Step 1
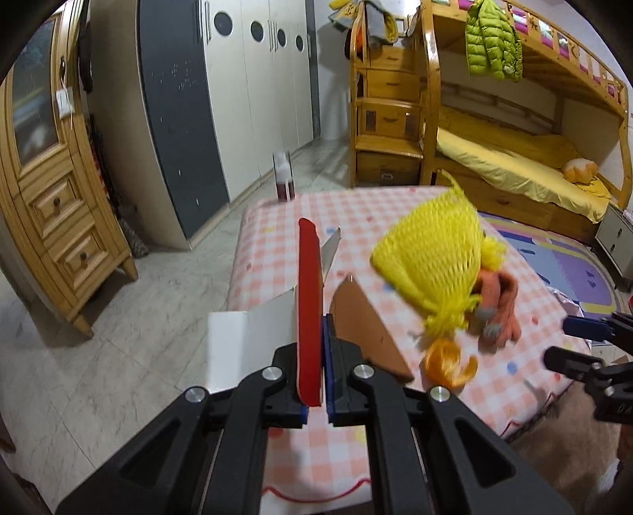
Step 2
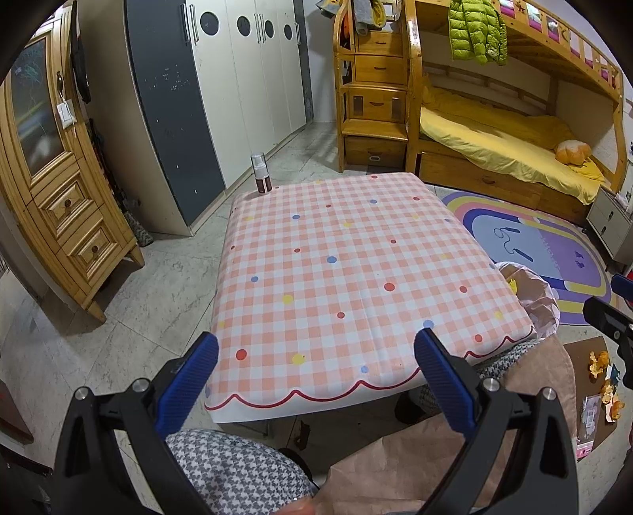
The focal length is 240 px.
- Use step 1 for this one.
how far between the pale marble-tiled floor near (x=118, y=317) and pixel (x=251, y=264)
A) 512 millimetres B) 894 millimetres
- B
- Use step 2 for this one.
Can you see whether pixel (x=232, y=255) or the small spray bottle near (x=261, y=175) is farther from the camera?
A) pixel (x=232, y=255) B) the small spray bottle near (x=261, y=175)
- B
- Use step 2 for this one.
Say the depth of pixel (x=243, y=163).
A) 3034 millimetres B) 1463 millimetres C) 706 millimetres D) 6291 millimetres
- B
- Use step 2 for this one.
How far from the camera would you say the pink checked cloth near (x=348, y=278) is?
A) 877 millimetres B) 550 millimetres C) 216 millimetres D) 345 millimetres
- D
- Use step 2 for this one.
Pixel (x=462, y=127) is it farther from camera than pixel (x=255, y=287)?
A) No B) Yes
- B
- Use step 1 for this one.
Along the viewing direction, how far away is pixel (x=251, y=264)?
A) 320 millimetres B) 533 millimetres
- A
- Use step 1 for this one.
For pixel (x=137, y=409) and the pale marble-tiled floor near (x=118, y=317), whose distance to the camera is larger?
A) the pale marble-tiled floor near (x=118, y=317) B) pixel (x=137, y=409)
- A
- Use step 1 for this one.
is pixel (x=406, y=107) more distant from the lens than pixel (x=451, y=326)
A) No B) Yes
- B
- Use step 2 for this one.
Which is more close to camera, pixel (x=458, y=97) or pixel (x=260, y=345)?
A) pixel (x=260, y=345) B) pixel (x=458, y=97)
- A
